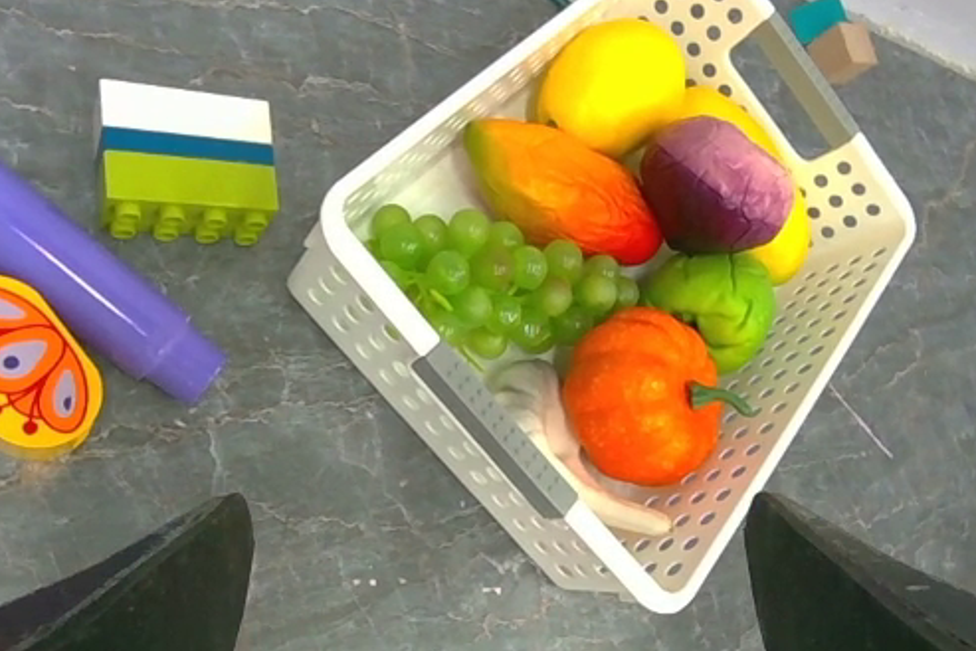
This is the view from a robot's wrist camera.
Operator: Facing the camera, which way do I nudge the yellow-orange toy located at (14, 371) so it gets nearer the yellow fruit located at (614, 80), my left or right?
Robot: Left.
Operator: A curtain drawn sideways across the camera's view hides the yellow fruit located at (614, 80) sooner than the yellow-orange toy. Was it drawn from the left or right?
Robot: Right.
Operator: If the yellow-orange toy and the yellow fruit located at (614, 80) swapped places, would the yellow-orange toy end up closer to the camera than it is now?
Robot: No.
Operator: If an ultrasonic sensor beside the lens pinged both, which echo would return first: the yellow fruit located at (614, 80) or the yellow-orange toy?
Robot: The yellow-orange toy.
